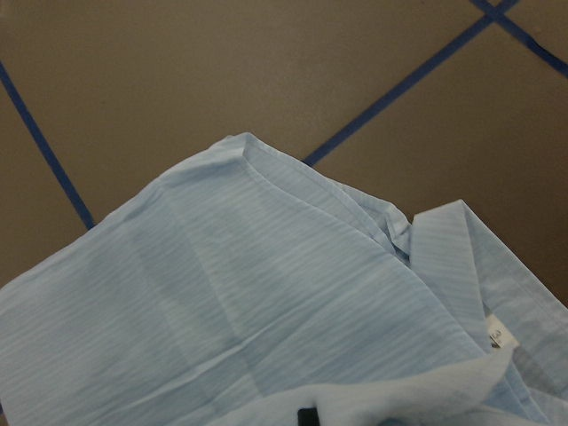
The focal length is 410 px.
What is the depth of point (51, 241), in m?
0.371
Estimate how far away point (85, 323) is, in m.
0.340
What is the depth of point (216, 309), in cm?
32.4
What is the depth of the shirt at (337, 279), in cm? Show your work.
Real size ≈ 42.6 cm
Opposite edges: (15, 279), (537, 279)
Size in the image = 537 - 15 = 522 px
Depth = focal length * real size / size in the image = 410 * 42.6 / 522 = 33.5 cm
